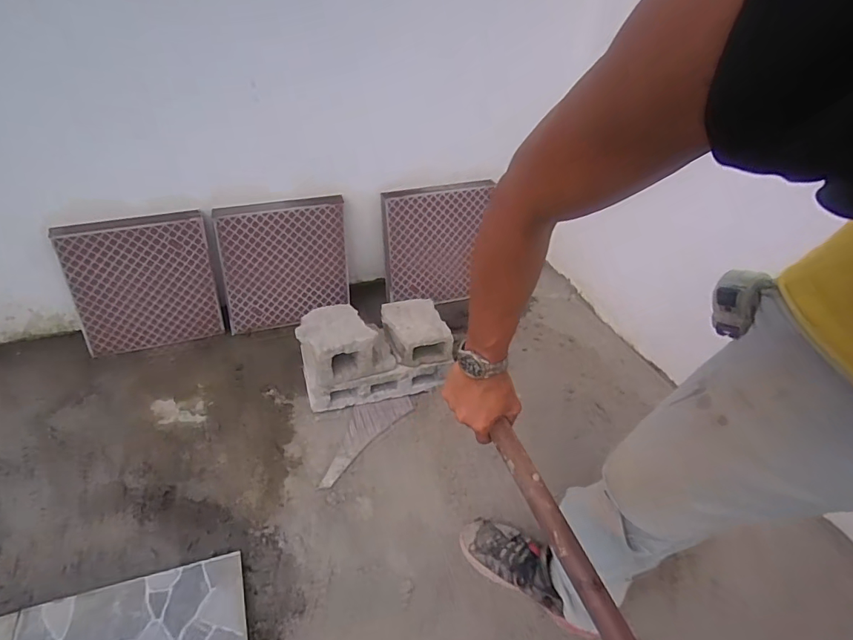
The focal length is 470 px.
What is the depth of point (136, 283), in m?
1.300
